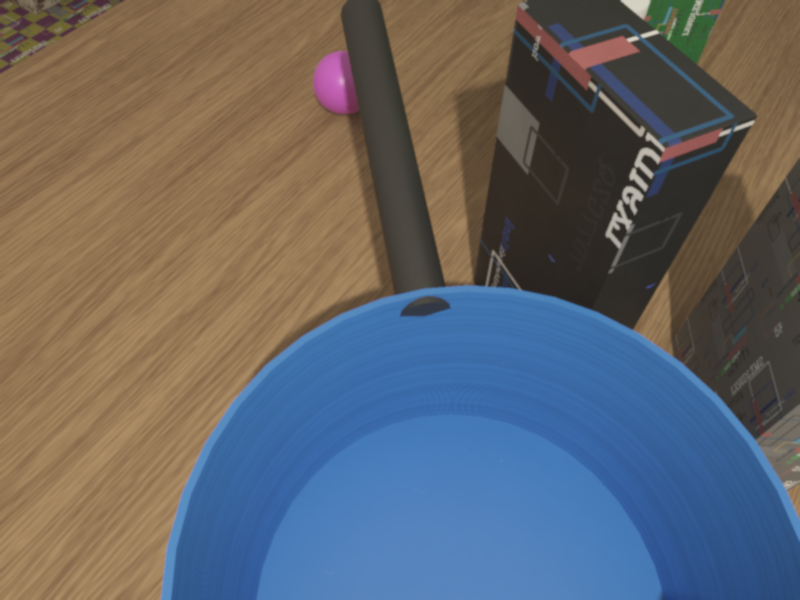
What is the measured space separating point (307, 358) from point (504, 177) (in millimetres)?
134

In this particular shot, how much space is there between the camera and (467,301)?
0.835ft

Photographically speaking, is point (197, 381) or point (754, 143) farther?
point (754, 143)

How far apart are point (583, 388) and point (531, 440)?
64mm

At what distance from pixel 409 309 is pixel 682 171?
0.362 feet

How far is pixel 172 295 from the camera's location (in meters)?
0.389

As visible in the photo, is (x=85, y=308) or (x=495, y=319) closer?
(x=495, y=319)

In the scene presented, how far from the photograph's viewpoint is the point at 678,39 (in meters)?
0.386

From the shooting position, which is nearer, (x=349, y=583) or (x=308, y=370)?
(x=308, y=370)

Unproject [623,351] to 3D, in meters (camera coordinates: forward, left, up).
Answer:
(0.245, -0.088, -0.020)

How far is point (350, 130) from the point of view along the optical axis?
1.559 feet

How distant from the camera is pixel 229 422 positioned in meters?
0.218

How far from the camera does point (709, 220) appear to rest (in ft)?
1.388

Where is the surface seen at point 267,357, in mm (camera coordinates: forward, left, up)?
(364, 77, -33)

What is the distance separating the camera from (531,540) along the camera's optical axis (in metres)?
0.302

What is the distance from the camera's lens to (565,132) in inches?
9.58

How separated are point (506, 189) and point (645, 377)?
11.3 centimetres

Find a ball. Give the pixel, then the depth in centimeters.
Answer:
(335, 84), 45.1 centimeters
